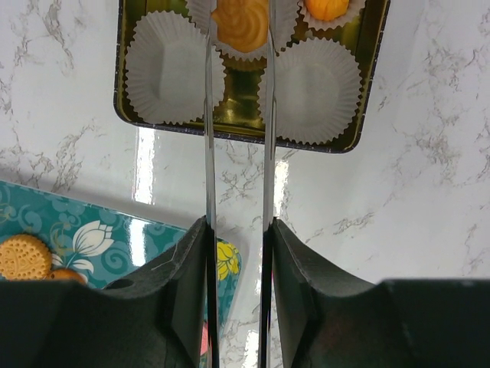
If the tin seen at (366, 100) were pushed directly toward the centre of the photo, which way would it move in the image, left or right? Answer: left
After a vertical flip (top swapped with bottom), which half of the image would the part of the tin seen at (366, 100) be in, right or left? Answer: right
